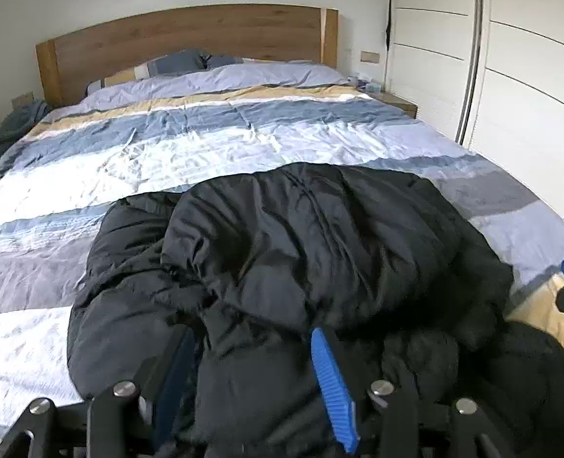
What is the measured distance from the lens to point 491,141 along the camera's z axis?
52.10 inches

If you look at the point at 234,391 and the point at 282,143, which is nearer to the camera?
the point at 234,391

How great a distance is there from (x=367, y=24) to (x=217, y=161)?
1913mm

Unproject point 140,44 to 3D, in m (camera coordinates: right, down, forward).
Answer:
(-0.775, -1.088, 1.350)

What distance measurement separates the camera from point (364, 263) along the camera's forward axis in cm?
20.8

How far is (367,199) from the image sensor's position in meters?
0.303

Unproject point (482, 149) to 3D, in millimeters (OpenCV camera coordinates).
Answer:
(1166, -478, 1407)

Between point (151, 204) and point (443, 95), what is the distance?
1909 mm

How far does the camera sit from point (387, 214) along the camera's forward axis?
0.922ft

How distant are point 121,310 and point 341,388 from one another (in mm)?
223

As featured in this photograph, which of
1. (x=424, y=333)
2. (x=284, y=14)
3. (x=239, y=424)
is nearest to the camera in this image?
(x=239, y=424)

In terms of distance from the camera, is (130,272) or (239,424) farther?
(130,272)

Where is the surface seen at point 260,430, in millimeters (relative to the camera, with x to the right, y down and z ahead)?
(-12, 133, 166)

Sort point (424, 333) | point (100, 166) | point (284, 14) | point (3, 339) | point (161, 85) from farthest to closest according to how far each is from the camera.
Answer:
point (284, 14)
point (161, 85)
point (100, 166)
point (3, 339)
point (424, 333)

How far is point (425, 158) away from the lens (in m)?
0.743

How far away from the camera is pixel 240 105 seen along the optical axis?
1.099 meters

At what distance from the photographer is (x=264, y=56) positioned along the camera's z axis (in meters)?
1.646

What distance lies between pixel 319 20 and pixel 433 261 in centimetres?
197.3

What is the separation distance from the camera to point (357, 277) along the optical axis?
0.664ft

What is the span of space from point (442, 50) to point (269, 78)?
1143mm

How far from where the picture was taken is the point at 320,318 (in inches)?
8.10

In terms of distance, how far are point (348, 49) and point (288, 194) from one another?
6.729ft

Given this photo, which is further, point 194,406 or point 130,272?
point 130,272
